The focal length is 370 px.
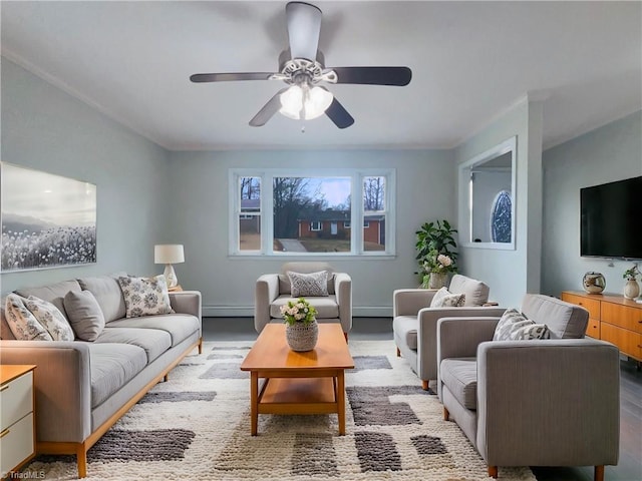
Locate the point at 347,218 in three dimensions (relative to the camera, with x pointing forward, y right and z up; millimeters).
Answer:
(5895, 421, 342)

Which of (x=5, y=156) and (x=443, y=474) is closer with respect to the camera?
(x=443, y=474)

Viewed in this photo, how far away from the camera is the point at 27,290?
105 inches

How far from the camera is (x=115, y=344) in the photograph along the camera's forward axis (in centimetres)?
262

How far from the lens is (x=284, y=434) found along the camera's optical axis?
230 centimetres

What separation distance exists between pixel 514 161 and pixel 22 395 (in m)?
4.29

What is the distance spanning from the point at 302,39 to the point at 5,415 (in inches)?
96.1

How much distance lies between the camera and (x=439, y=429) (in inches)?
92.5

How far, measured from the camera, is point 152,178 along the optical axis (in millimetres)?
5184

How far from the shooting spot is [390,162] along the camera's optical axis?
18.8ft

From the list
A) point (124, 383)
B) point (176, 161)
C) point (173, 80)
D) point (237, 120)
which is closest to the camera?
point (124, 383)

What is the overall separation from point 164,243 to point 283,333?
3.26 meters

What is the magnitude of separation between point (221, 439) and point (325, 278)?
2701 millimetres

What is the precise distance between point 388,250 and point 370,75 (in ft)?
12.2

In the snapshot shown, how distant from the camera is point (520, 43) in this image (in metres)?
2.62

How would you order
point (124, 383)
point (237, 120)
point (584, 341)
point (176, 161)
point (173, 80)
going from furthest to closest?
point (176, 161), point (237, 120), point (173, 80), point (124, 383), point (584, 341)

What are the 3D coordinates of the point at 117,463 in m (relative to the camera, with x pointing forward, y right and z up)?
(2.03, -1.11, -1.22)

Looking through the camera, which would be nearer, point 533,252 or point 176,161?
point 533,252

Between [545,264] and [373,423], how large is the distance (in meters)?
4.59

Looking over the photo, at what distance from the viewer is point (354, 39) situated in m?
2.59

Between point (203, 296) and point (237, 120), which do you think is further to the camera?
point (203, 296)

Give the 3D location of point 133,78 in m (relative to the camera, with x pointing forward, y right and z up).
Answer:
(3.19, -1.61, 1.39)

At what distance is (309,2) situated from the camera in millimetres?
2133
